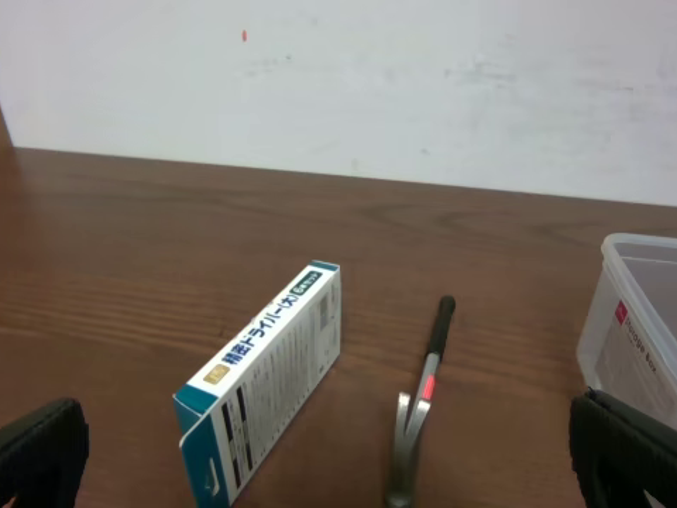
**Question:** Range to the spot at pixel [313, 371] (cm)? Roughly is fine. Write numbers in words.
**Answer:** Thirty centimetres

**Question:** I'm checking: the spot at pixel [610, 30] further than 30 centimetres from the camera? Return a boolean.
**Answer:** True

**Question:** The spot at pixel [162, 38] closer than 100 centimetres to the lens? Return a boolean.
**Answer:** True

**Question:** Say whether the spot at pixel [189, 313] is located less than 20 centimetres from the camera that shot this. Return a boolean.
**Answer:** False

**Question:** Distance from the spot at pixel [313, 371] to the spot at pixel [595, 21] (cm)? Roughly is fine. Write numbers in words.
**Answer:** Forty-seven centimetres

**Question:** Estimate the true distance between the spot at pixel [610, 30] and the spot at pixel [189, 313]. In cm, please. Roughly is fine. Write numbers in words.
**Answer:** Fifty-one centimetres

